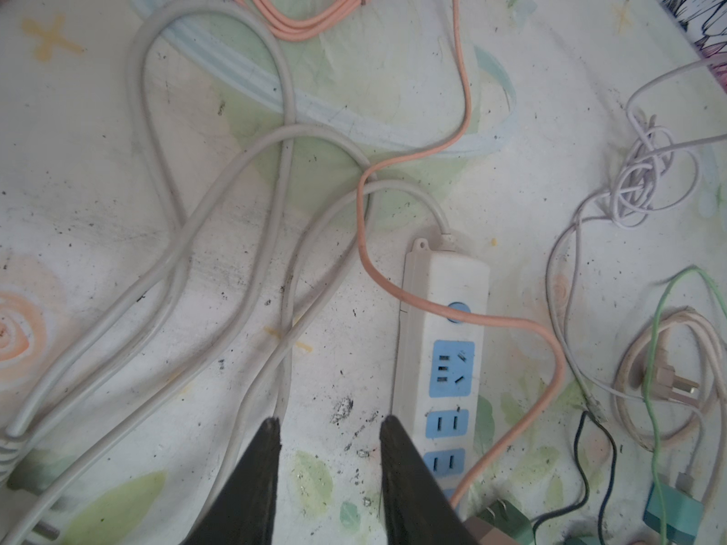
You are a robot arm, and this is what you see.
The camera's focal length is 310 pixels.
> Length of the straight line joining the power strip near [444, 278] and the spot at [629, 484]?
Roughly 340mm.
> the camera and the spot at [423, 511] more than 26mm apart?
Yes.
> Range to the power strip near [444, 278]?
About 201mm.
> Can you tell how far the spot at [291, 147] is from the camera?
Estimated at 177mm.
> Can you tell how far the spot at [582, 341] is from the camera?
The depth is 315mm.
